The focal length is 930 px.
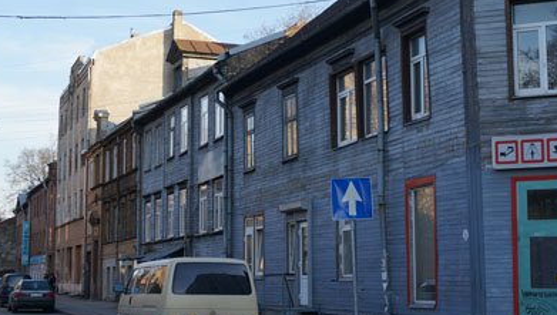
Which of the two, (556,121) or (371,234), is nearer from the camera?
(556,121)

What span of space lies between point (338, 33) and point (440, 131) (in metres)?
5.72

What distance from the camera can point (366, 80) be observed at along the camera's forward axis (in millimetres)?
21709

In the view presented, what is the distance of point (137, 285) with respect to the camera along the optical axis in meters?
18.4

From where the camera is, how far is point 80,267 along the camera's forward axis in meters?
59.0

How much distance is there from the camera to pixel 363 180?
1561cm

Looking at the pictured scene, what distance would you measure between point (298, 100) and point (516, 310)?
35.2 feet

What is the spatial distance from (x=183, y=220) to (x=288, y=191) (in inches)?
469

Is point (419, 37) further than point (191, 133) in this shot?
No

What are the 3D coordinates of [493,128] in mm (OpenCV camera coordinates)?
(3811, -506, 16675)

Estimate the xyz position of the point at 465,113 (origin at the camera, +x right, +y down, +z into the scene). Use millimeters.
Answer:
(3368, -799, 16969)

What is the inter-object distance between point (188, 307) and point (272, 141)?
458 inches

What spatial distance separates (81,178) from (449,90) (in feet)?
150

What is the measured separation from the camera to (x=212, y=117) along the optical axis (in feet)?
110

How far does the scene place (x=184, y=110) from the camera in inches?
1469

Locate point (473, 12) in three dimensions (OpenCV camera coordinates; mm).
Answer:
(3520, -2623, 16929)

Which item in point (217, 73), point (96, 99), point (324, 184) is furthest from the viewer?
point (96, 99)

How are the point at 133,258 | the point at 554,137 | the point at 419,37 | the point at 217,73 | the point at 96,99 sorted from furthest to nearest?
the point at 96,99 > the point at 133,258 > the point at 217,73 > the point at 419,37 > the point at 554,137

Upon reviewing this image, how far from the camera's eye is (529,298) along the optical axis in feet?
53.0

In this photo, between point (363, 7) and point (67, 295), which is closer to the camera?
point (363, 7)

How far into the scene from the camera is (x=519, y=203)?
53.7 feet

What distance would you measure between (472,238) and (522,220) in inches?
37.2

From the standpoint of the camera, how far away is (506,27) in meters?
16.7
